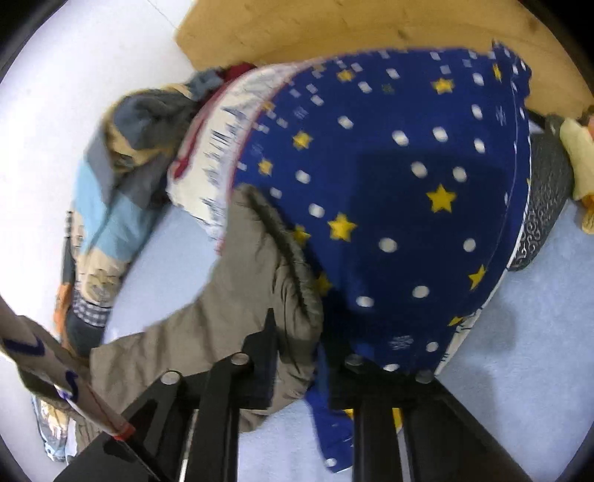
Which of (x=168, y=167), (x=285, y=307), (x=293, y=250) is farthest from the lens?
(x=168, y=167)

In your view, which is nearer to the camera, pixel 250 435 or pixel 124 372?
pixel 250 435

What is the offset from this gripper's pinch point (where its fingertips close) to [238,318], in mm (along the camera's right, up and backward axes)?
(-44, -13, -42)

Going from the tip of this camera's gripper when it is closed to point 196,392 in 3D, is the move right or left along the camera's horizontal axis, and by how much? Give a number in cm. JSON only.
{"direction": "left", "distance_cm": 3.2}

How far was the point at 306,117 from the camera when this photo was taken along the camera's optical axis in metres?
0.159

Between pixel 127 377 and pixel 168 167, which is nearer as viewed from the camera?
pixel 127 377

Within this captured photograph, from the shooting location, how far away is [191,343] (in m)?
0.199

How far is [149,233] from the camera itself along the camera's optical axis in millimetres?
456

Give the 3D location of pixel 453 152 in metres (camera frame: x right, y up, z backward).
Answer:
(0.087, 0.056, -0.092)

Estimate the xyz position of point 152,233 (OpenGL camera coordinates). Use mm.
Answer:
(-327, 53, -458)

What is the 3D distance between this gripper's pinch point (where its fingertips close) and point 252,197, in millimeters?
90

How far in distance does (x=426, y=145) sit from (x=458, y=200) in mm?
37

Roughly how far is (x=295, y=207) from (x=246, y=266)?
0.053 metres

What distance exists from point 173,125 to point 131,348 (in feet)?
1.366

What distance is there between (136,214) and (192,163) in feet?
0.538

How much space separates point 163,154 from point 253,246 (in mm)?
404

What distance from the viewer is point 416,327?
111 mm

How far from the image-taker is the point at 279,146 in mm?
175

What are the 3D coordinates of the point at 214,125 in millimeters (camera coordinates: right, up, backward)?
(-134, 221, -326)

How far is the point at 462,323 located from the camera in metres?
0.105

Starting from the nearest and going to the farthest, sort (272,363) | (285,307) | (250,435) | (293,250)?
(272,363) < (285,307) < (293,250) < (250,435)

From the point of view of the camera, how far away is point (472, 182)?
86 millimetres

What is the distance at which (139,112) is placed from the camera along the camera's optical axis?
0.907 ft

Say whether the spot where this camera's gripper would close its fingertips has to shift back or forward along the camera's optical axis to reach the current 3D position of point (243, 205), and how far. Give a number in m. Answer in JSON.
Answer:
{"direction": "forward", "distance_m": 0.023}

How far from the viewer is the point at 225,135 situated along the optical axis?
11.37 inches

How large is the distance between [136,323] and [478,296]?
461mm

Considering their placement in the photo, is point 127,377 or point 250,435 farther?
point 127,377
